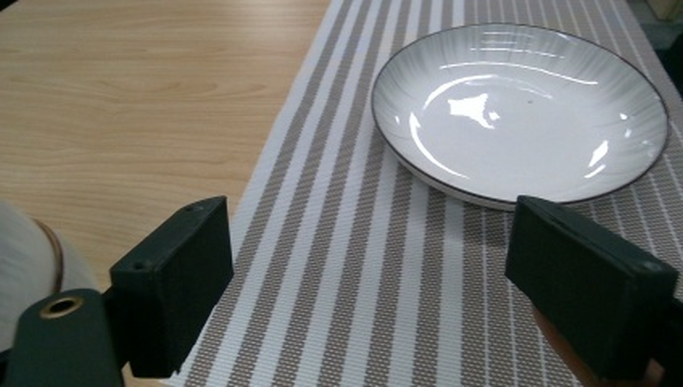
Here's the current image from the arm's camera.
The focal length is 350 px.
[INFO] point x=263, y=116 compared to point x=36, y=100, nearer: Point x=263, y=116.
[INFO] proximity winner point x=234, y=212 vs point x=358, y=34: Point x=234, y=212.
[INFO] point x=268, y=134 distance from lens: 28.6 centimeters.
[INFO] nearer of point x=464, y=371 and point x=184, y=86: Point x=464, y=371.
